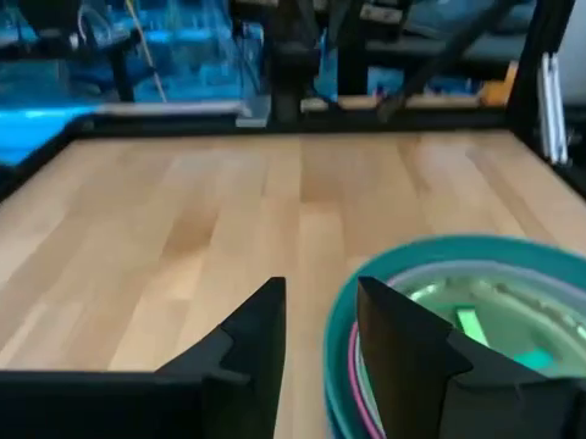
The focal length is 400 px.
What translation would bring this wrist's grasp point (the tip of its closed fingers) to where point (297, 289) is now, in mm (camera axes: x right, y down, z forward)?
(-4, 44, 251)

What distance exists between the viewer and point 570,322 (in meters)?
0.27

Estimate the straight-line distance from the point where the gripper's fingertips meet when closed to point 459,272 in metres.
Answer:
0.23

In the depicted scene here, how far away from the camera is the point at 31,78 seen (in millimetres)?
2959

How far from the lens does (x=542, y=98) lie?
561 millimetres

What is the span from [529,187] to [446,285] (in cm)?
27.2

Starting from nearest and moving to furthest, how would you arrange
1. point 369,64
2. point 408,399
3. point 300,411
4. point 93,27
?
point 408,399 → point 300,411 → point 369,64 → point 93,27

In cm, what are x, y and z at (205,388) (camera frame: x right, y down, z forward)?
(-0.8, 1.5, 3.5)

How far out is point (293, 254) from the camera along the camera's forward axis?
1.319 feet

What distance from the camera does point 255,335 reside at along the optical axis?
70 mm

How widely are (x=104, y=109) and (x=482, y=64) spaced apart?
739 millimetres

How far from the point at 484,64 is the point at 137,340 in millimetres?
804

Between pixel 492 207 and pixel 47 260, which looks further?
pixel 492 207

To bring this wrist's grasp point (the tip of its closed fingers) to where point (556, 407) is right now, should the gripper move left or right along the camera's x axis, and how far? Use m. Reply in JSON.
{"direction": "right", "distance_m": 0.019}

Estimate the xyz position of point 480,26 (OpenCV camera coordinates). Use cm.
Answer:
(26.9, -27.8, 57.2)

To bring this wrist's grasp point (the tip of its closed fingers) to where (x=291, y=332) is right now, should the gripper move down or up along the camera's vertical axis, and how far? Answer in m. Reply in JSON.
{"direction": "down", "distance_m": 0.072}

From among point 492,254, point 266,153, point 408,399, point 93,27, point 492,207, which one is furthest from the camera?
point 93,27

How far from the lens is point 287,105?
623 mm

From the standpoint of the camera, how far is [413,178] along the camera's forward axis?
0.52 meters

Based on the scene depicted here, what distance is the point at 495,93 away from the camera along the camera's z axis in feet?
2.52

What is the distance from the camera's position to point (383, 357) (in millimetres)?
84

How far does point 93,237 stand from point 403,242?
339mm

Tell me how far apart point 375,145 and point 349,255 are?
25.9 cm

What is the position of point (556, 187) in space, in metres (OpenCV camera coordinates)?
(0.322, -0.040, 0.489)

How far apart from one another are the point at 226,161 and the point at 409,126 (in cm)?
29.4

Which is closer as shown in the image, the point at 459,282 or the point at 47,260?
the point at 459,282

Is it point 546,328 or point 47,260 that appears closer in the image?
point 546,328
